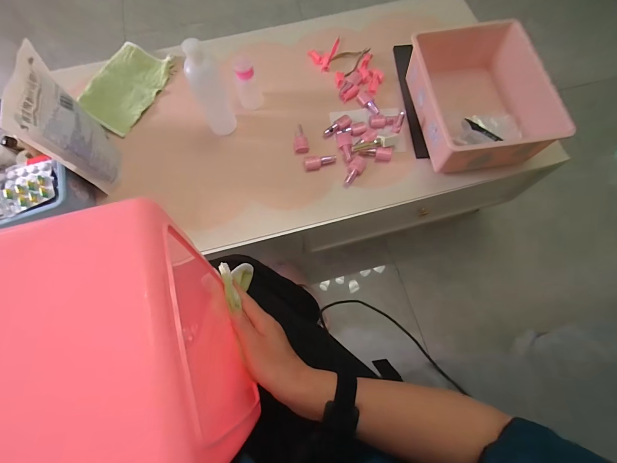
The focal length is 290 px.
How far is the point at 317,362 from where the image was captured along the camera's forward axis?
451 millimetres

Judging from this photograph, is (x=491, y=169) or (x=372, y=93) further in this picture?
(x=372, y=93)

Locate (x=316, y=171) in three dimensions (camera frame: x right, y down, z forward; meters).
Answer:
(0.019, -0.137, 0.666)

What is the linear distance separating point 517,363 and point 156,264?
0.583 metres

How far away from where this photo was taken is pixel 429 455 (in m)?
0.280

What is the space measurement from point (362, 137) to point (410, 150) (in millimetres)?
116

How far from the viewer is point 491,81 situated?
2.387ft

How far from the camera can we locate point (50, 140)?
48.5 cm

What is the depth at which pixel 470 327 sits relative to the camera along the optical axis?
35.82 inches

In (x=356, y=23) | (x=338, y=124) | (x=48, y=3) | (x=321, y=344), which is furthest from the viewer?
(x=48, y=3)

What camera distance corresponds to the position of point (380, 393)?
30.2 cm

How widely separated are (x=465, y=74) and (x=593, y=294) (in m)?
0.719

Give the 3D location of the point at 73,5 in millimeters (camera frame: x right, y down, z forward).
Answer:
(-1380, -1326, 1714)

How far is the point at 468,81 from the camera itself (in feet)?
2.393

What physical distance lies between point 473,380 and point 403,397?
278 mm

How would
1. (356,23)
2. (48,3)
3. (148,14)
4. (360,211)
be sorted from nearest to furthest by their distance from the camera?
(360,211)
(356,23)
(148,14)
(48,3)

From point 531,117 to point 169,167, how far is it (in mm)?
807

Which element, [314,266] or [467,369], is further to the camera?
[314,266]

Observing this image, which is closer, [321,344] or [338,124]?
[321,344]

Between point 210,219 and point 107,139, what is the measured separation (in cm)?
26.9

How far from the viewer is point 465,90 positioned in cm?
71.0

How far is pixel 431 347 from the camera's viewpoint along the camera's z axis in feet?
2.774

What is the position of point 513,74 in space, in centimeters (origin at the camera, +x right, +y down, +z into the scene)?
(46.3, -35.5, 65.8)
